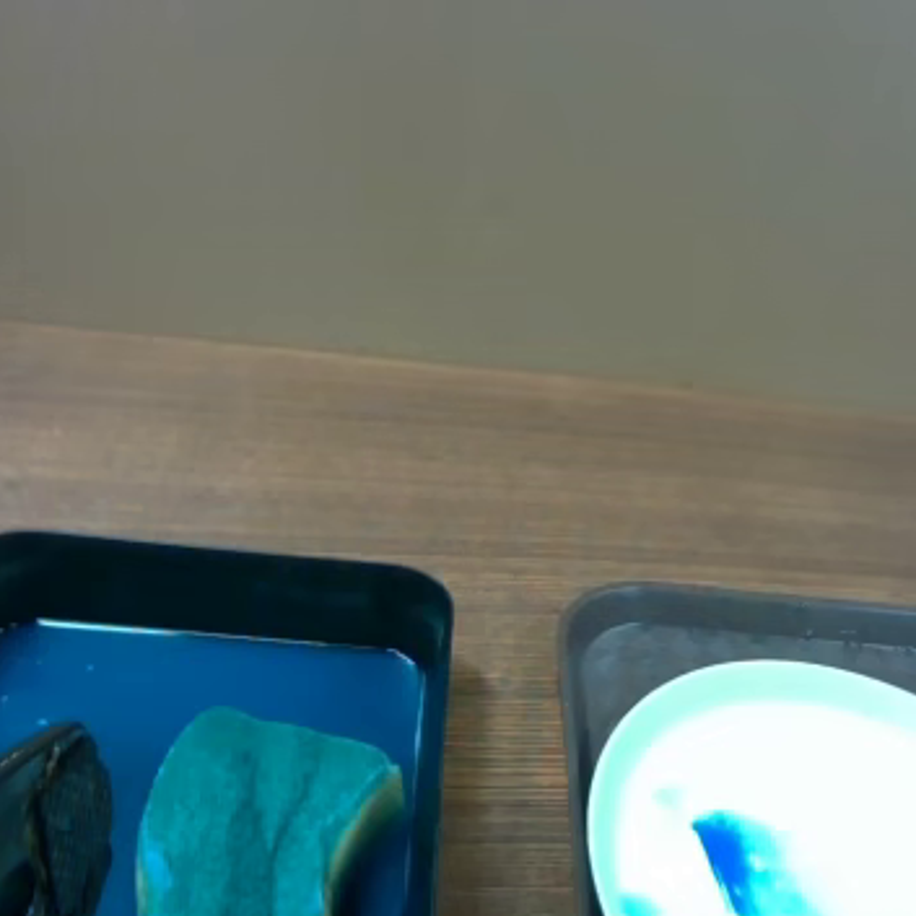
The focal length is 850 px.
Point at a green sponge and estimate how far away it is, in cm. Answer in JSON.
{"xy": [268, 808], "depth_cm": 24.5}
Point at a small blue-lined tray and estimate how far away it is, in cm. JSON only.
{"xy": [216, 569], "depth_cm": 32.9}
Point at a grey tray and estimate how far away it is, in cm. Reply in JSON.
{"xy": [784, 624], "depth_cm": 39.5}
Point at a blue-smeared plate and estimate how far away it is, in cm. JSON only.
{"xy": [784, 766], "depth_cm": 32.1}
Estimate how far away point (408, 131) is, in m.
0.523
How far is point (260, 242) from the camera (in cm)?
55.2
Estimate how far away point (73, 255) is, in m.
0.547
